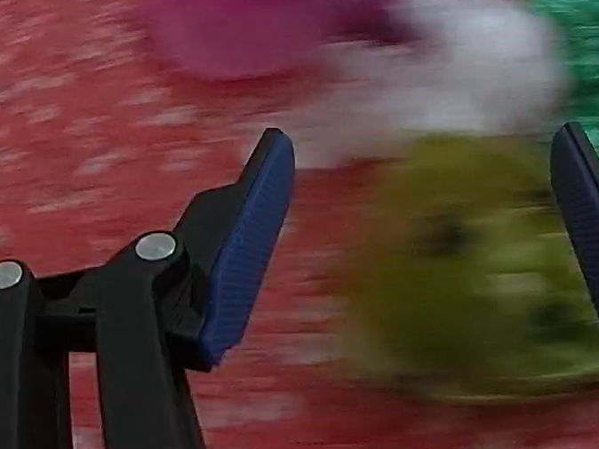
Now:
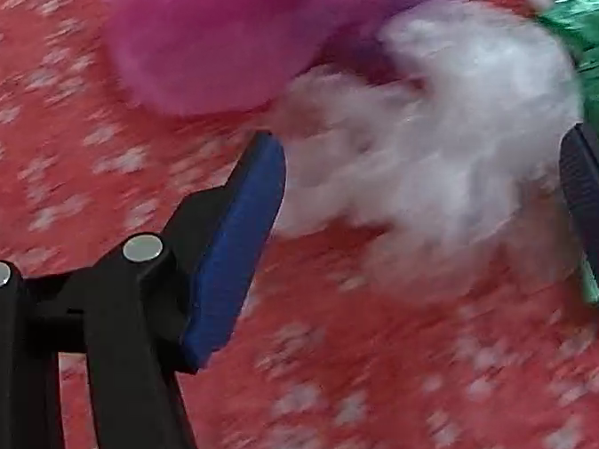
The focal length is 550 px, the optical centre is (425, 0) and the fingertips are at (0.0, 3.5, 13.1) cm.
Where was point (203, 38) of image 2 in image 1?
[239, 16]
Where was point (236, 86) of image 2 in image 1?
[267, 55]
